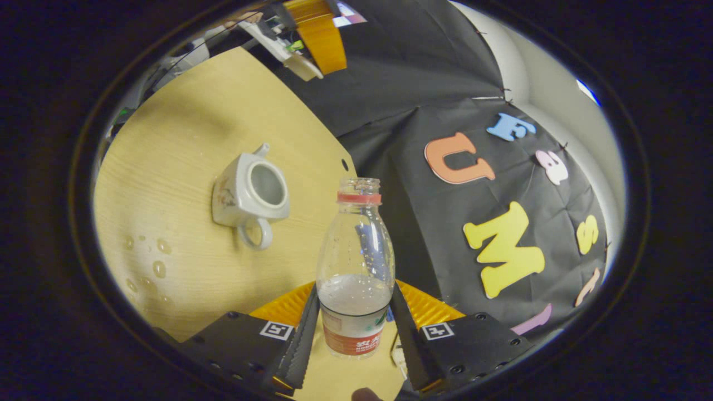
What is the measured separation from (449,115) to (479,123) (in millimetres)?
201

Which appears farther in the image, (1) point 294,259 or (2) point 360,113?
(2) point 360,113

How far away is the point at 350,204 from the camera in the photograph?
11.1 cm

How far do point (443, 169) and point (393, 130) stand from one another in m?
0.389

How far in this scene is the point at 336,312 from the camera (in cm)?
10.1

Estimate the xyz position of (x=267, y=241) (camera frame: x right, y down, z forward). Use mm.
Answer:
(-57, 26, 100)

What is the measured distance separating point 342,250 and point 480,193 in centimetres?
72.4

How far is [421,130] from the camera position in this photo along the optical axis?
0.819 m

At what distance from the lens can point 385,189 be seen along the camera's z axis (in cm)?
75.0

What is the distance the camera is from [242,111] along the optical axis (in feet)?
0.648

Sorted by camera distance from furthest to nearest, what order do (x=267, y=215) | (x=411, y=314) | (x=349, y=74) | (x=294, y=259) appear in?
(x=349, y=74) → (x=294, y=259) → (x=267, y=215) → (x=411, y=314)

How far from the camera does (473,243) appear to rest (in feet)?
1.775

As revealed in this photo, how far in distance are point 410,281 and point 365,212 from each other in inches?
22.89

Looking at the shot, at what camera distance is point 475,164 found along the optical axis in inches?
26.21

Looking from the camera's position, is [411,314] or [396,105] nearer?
[411,314]

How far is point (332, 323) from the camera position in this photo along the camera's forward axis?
0.344ft

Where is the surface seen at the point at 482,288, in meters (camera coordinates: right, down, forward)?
(0.438, 0.335, 0.448)
